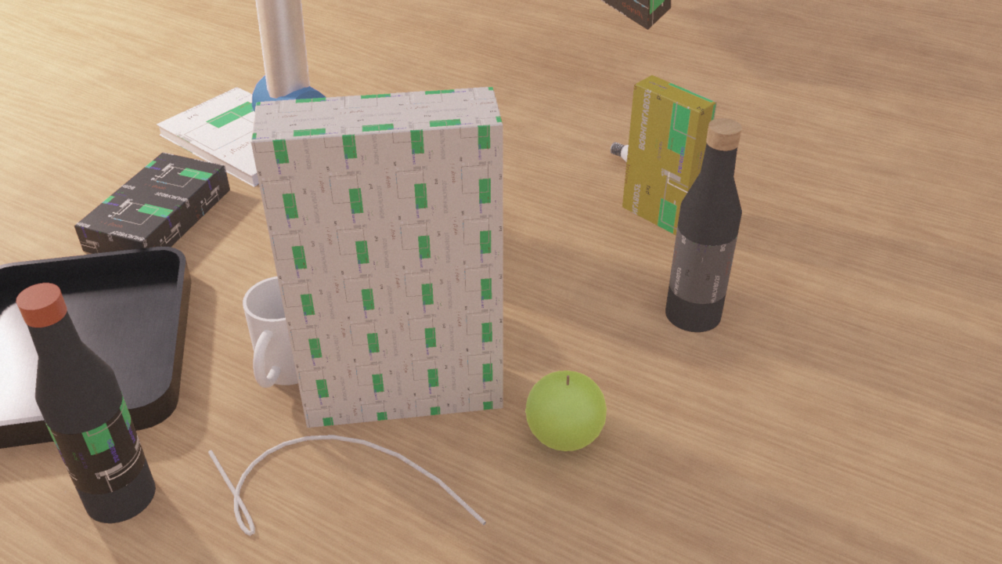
The distance from the camera to the box seen at (154, 205) exceeds that to the bottle seen at (706, 235) by 0.195 metres.
The distance from the camera to the point at (625, 3) exceeds that to the point at (902, 540) by 0.584 metres.
The distance from the camera to the point at (189, 225) exceeds that to the point at (491, 207) by 0.376 metres.
The distance from the camera to the point at (956, 6) exceeds that to the point at (950, 246) by 0.526 metres.
The vector from the bottle seen at (706, 235) to the box seen at (154, 205) has a length of 0.639 metres.
From the point at (625, 3) to the point at (950, 246) it is 0.571 metres.
The segment joining the point at (189, 225) and the point at (956, 6) has a length of 1.333 metres.
